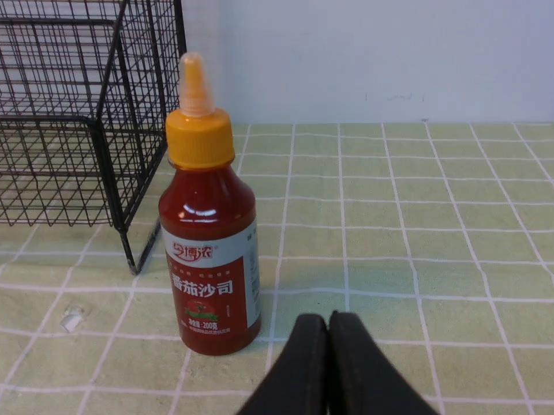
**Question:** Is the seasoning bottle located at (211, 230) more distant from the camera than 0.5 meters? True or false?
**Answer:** False.

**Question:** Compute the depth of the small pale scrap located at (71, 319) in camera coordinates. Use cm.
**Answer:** 34.8 centimeters.

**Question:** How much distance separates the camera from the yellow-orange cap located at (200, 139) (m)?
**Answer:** 0.250 meters.

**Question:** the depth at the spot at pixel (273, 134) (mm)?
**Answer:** 563 millimeters.

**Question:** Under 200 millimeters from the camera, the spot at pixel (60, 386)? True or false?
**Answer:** False.

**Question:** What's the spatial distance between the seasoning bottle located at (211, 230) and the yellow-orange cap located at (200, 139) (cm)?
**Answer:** 4.7 centimeters.

